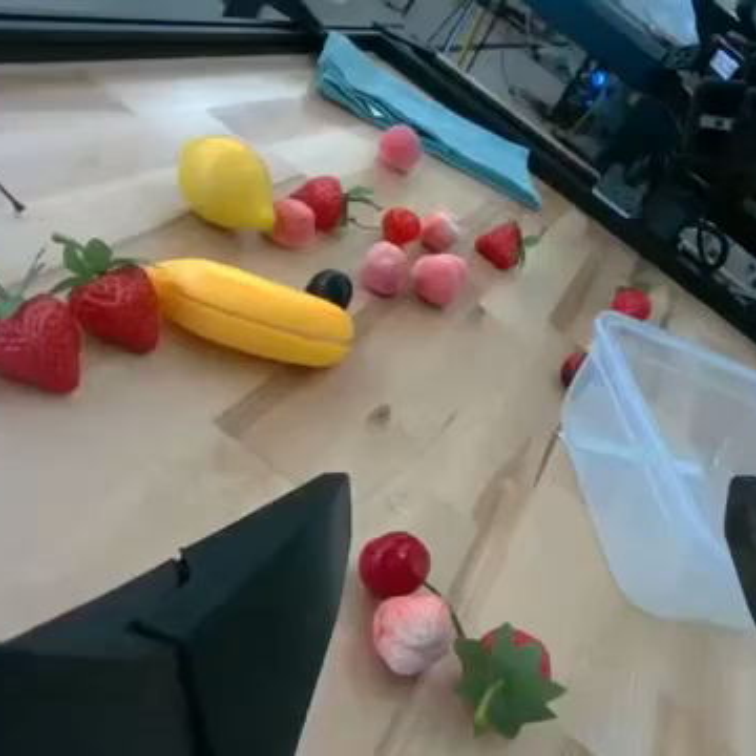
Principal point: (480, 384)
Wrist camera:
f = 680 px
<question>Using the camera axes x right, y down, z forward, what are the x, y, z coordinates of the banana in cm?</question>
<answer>(-11.3, -3.6, 33.5)</answer>
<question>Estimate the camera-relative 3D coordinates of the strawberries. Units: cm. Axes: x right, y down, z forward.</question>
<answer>(-17.0, -2.5, 27.6)</answer>
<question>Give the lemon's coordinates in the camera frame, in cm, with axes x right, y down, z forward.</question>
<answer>(-15.2, -12.2, 40.5)</answer>
